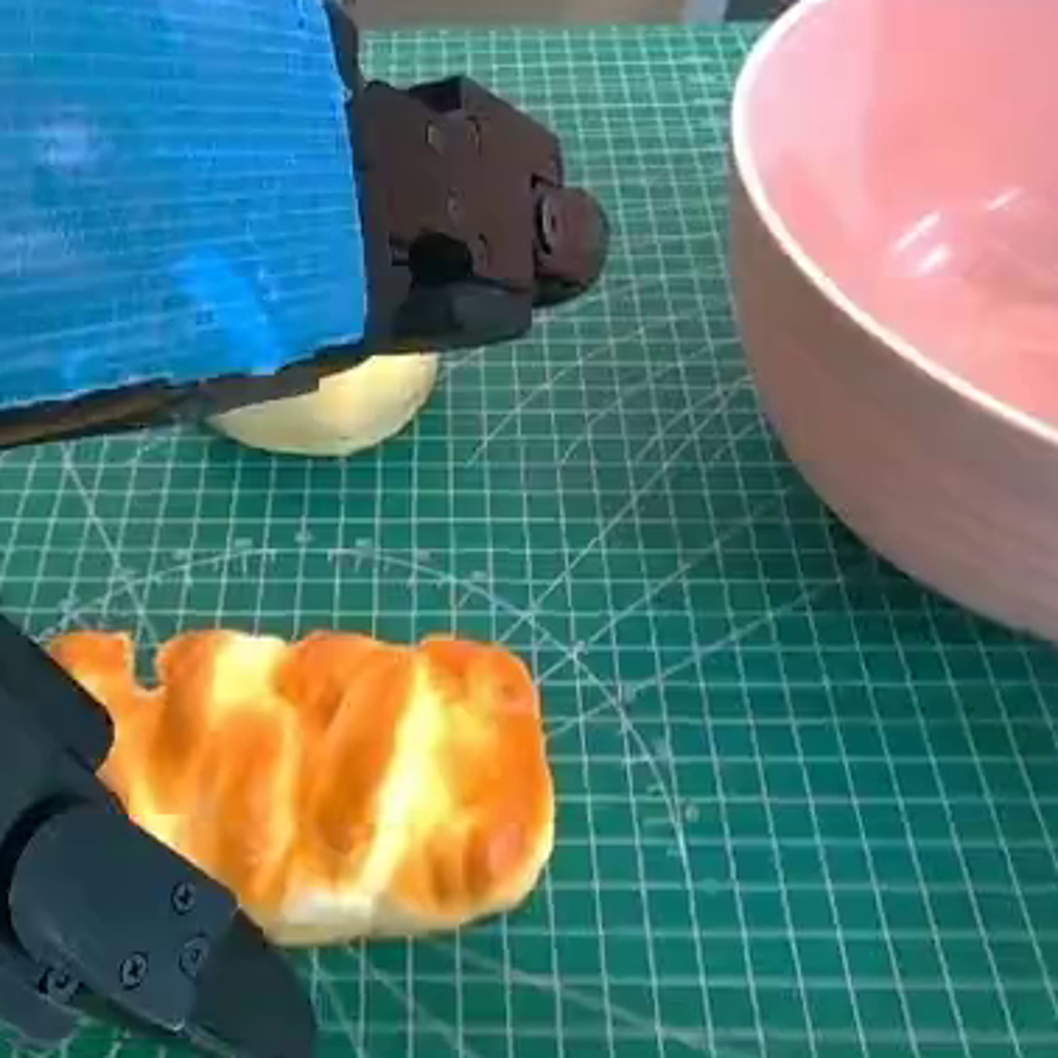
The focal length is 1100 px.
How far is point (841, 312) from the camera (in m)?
0.201
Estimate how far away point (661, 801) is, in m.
0.243
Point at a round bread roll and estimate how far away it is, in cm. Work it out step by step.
Position in the image: (365, 404)
Edges: (249, 447), (436, 378)
Apparent span = sqrt((436 - 249)**2 + (447 - 378)**2) = 199 px
True span ~ 5.5 cm
Distance = focal length * true span / apparent span = 1100 * 5.5 / 199 = 30.4 cm
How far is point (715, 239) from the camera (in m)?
0.362
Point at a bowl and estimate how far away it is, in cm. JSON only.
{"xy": [1000, 141], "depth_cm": 29.7}
